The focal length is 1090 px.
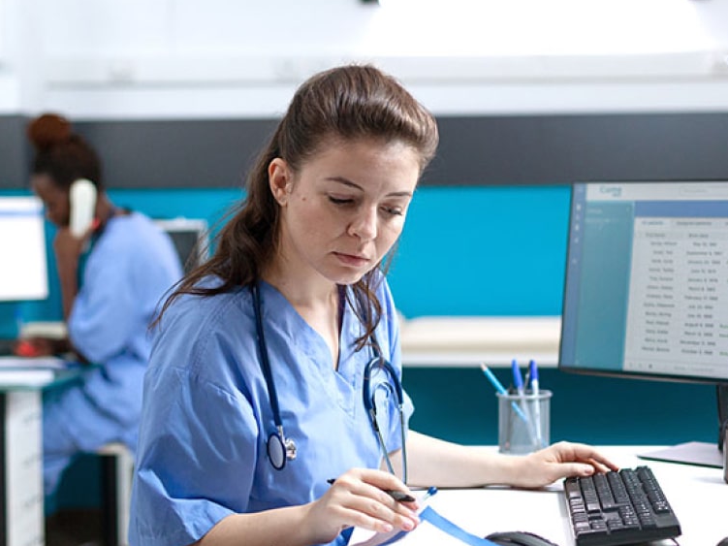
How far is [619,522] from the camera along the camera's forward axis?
1235 millimetres

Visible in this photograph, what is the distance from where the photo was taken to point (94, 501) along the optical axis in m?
3.93

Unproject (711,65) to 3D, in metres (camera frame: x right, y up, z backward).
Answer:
(1.16, 0.69, -3.67)

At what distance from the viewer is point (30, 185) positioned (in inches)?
148

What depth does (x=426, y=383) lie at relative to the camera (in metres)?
3.48

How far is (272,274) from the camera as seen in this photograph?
139cm

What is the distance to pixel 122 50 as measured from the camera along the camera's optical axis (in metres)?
3.92

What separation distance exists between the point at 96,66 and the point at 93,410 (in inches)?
56.1

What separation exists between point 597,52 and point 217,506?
9.60 ft

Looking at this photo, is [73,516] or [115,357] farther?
[73,516]

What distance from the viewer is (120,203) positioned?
12.7ft

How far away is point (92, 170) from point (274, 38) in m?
0.95

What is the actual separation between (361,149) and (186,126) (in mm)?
2663

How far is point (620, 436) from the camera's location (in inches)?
135

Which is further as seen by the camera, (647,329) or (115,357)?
(115,357)

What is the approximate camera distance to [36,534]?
262cm

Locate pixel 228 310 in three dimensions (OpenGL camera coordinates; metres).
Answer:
(-0.16, -0.05, -1.31)

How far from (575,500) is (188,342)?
51 cm

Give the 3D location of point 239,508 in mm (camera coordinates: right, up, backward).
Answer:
(-141, -268, -1238)

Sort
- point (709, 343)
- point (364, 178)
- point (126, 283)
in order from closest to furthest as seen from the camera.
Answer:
point (364, 178)
point (709, 343)
point (126, 283)

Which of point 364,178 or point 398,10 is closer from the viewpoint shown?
point 364,178

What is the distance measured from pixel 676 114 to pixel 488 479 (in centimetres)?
249

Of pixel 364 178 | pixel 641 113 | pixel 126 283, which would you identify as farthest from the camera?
pixel 641 113
